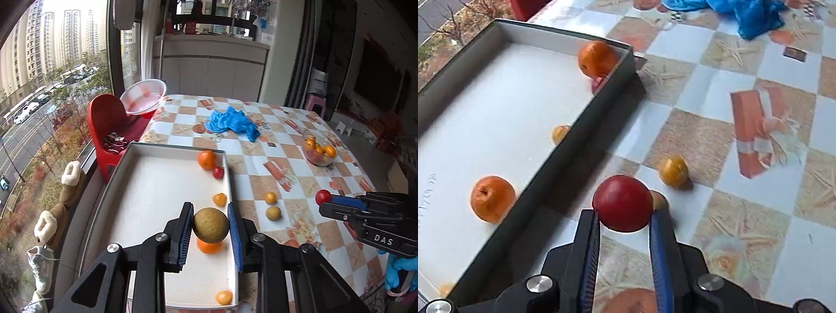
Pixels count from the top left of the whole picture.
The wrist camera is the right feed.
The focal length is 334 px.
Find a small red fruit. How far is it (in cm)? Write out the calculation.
Location: (623, 201)
Opposite edges: (594, 193), (651, 214)
Span in the image = √((651 - 594)² + (214 - 193)²) = 61 px
Physical span ≈ 2.2 cm
Depth = focal length × physical span / span in the image = 334 × 2.2 / 61 = 12.0 cm
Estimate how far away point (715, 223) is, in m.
0.224
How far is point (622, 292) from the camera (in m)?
0.206
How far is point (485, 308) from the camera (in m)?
0.073
